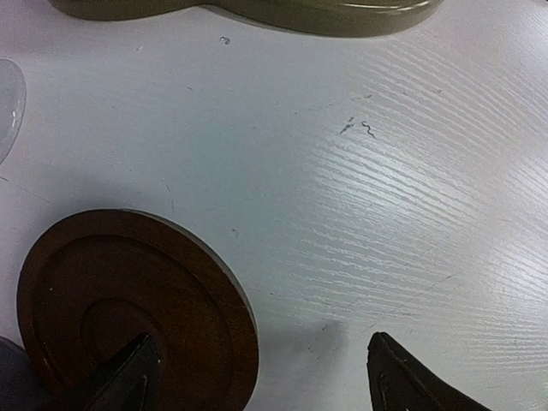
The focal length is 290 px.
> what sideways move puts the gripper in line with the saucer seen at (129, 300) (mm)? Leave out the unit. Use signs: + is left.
52
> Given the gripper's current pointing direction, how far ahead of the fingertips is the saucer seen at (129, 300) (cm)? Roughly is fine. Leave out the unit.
1
